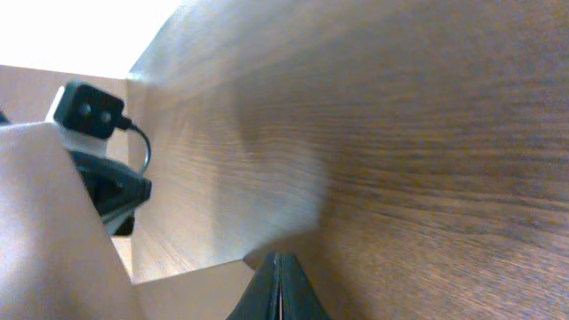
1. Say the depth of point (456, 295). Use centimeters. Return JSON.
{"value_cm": 12.7}
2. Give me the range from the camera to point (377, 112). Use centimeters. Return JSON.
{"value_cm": 15.9}
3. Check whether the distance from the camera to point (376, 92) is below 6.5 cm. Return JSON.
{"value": false}
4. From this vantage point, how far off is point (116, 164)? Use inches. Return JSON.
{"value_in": 8.8}
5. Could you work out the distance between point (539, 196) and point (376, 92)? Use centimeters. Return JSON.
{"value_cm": 8.5}
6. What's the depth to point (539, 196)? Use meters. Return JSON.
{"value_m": 0.104}
